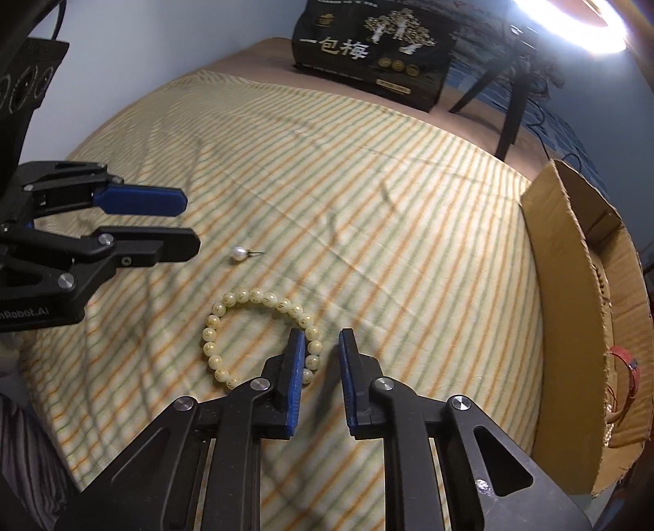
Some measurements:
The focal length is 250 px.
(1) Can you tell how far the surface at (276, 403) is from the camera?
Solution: approx. 7.3 cm
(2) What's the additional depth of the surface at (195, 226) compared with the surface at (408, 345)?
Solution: approx. 3.1 cm
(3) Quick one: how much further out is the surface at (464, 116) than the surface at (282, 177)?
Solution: approx. 10.6 cm
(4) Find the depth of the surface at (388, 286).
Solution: approx. 13.9 cm
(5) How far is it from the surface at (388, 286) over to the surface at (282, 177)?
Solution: approx. 11.1 cm
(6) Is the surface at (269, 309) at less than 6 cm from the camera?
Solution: no
